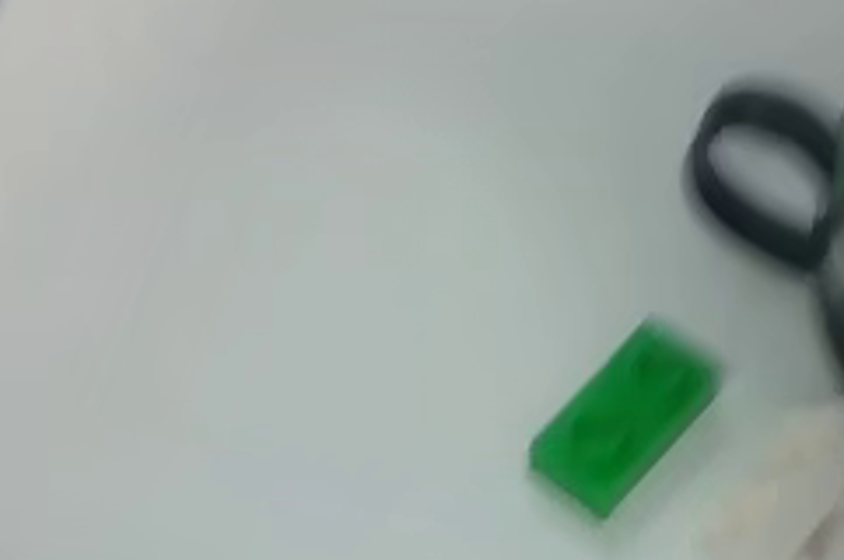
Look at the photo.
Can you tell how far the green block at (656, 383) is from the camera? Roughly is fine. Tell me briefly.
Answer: The green block at (656, 383) lies at roughly 36 centimeters from the camera.
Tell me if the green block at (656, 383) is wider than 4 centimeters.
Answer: No.
